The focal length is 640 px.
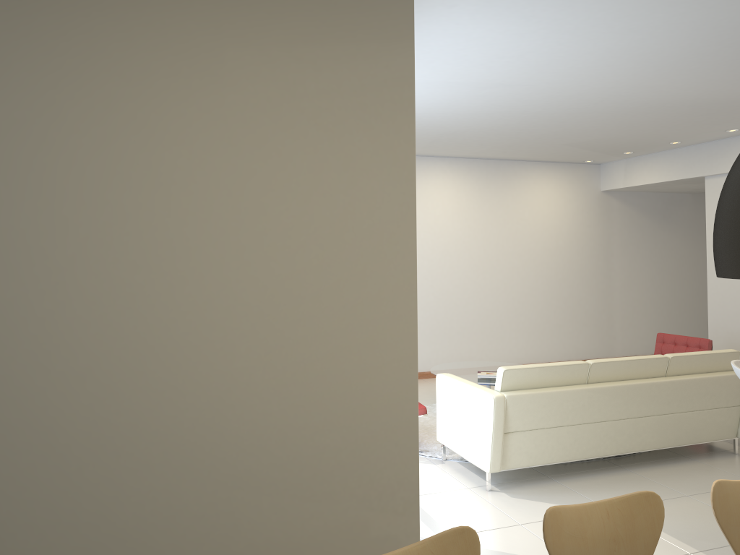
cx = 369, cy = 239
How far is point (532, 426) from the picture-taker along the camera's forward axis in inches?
189

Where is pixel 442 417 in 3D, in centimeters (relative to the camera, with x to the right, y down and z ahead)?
(62, 150, 542)

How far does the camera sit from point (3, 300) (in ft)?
7.40

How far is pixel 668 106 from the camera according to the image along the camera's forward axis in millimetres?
6260

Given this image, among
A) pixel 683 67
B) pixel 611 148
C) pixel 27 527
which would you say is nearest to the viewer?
pixel 27 527

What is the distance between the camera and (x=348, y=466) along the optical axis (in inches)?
105

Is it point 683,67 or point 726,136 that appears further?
point 726,136

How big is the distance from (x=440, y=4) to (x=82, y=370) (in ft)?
8.79

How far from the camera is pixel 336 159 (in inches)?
105

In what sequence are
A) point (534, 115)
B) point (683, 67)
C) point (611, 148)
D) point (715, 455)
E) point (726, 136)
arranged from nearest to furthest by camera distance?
point (683, 67) < point (715, 455) < point (534, 115) < point (726, 136) < point (611, 148)

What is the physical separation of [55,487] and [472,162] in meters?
7.91

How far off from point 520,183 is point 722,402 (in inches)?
194

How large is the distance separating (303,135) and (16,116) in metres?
1.05

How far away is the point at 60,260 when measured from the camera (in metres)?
2.32

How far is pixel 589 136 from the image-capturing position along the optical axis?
7.81 metres

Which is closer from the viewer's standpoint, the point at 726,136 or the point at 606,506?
the point at 606,506

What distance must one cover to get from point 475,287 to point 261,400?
718 cm

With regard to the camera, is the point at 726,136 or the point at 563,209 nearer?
the point at 726,136

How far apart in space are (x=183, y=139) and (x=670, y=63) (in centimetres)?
392

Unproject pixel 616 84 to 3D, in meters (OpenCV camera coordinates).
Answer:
(2.10, -1.32, 5.44)

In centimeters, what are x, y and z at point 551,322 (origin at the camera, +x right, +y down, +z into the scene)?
(279, 128, 985)

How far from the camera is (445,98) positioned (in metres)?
5.86

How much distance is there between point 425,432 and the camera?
632 centimetres
